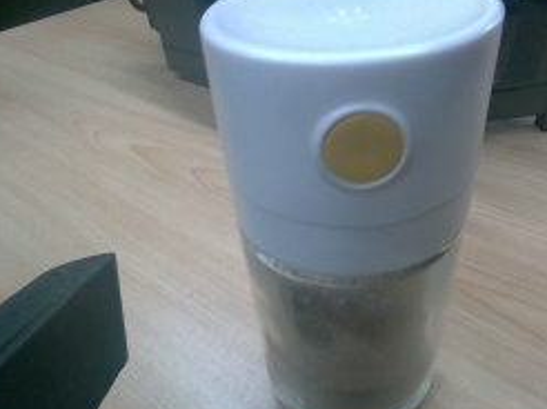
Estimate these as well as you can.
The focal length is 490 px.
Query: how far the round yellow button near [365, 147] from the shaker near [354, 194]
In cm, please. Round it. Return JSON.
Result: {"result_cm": 1}
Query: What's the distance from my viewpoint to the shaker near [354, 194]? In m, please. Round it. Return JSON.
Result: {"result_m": 0.09}
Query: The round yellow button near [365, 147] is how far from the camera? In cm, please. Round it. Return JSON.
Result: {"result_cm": 8}
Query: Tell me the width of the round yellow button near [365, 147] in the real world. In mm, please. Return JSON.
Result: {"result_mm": 14}
